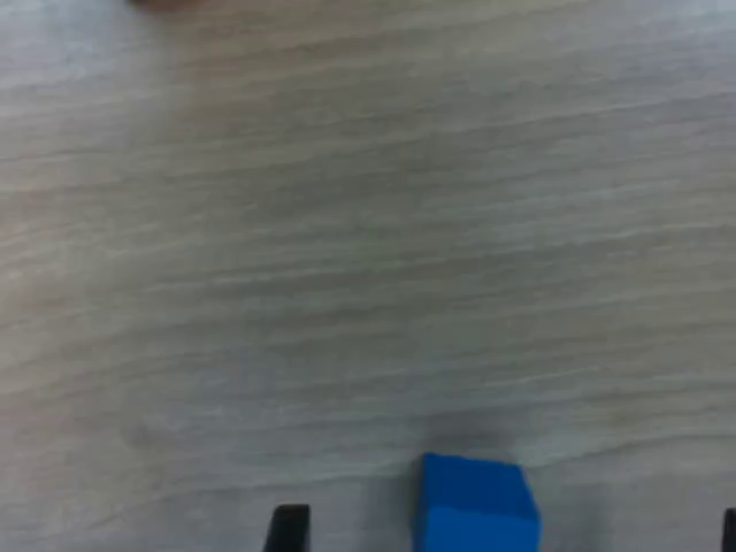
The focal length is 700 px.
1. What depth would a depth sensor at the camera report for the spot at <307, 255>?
17.0 centimetres
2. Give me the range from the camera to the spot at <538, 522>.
15.5 centimetres
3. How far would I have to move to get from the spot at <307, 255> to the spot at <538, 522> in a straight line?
8.0 centimetres
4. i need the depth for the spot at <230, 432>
18.1 centimetres
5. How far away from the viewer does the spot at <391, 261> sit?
17.0 centimetres
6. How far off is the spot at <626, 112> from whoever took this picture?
16.1 centimetres
